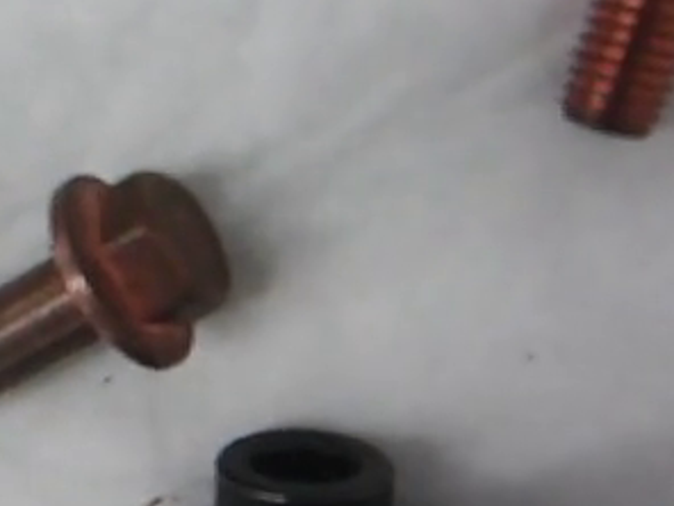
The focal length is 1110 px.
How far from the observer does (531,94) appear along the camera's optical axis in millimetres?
107

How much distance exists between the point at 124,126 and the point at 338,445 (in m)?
0.04

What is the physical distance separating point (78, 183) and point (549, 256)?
0.04m

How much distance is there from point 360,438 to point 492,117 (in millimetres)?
34

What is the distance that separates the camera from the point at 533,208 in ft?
0.36

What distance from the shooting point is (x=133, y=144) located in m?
0.11

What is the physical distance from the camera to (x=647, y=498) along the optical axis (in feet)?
0.37

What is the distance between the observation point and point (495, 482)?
11.3 centimetres

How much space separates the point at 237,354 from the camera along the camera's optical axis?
11.4 cm

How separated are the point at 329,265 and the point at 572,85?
0.093ft

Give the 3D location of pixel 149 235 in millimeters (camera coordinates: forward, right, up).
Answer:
(97, -16, 1)

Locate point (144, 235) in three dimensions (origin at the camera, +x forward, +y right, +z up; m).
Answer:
(0.097, -0.017, 0.001)

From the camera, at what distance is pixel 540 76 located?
106 mm

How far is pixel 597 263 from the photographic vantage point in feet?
0.36

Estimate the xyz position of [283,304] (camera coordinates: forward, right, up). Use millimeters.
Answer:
(112, -5, -5)

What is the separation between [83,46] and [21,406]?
38 mm

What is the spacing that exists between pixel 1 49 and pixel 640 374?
69 millimetres

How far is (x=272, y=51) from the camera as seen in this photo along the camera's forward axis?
0.11 m
